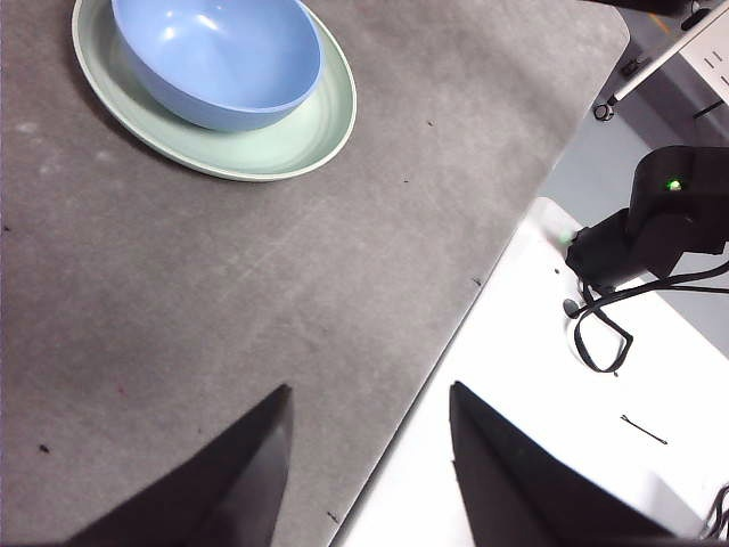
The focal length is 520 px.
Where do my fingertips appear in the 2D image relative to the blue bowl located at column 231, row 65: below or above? Below.
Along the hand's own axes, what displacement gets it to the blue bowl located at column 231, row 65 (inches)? 4.3 in left, then 3.2 in up, then 12.7 in forward.
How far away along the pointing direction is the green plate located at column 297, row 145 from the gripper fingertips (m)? 0.307 m.
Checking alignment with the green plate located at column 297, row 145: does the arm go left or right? Left.
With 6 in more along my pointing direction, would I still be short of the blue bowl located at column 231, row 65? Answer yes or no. Yes.
